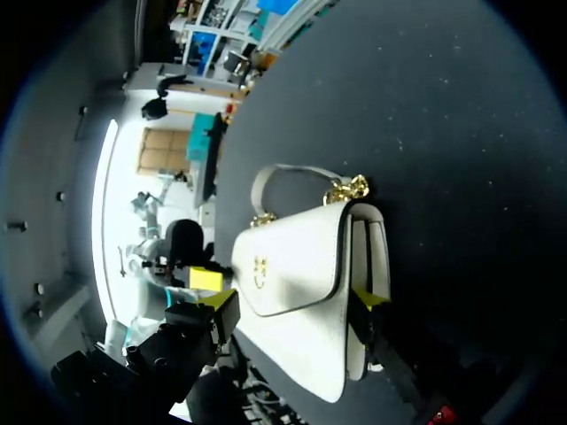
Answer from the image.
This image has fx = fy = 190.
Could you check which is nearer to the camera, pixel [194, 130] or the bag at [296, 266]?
The bag at [296, 266] is nearer.

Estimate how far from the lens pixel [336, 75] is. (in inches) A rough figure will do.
Its depth is about 6 inches.

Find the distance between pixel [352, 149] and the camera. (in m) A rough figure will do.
The depth is 0.15 metres.

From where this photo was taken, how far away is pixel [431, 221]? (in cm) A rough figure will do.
Looks like 9 centimetres.

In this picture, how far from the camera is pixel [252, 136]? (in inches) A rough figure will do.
Estimated at 15 inches.

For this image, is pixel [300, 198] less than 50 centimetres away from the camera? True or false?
True

